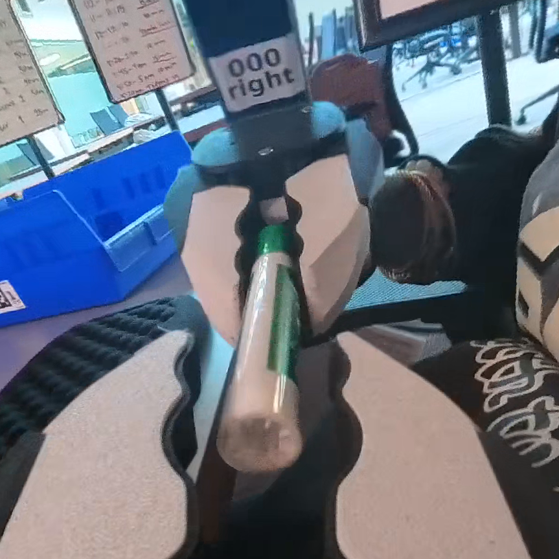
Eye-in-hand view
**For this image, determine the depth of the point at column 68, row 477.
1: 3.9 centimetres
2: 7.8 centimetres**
2

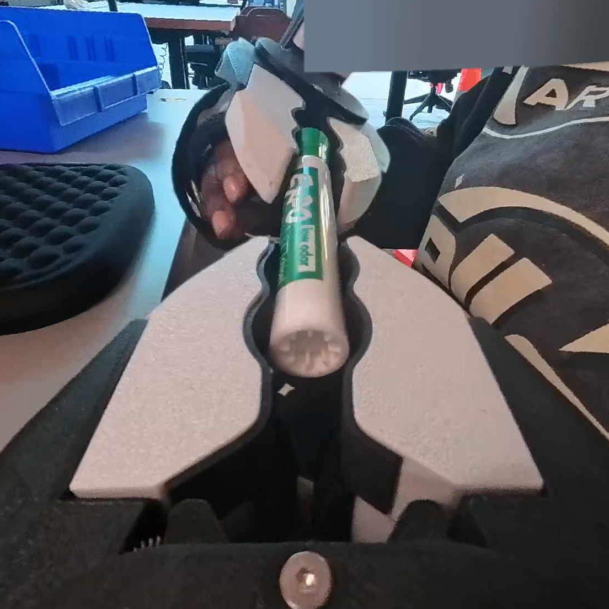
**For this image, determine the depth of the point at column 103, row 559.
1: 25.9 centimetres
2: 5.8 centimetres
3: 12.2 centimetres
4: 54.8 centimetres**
2

